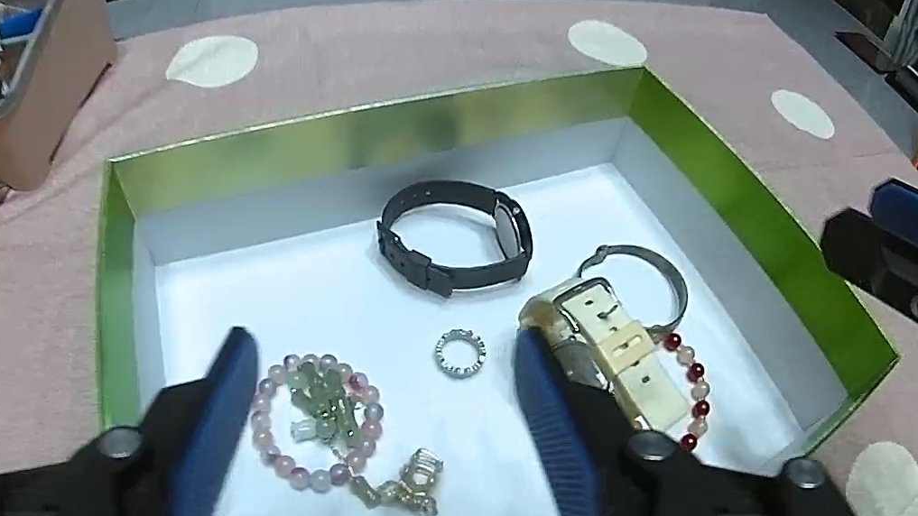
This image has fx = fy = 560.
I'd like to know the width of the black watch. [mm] approximately 69 mm
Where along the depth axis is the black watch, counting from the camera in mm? approximately 249 mm
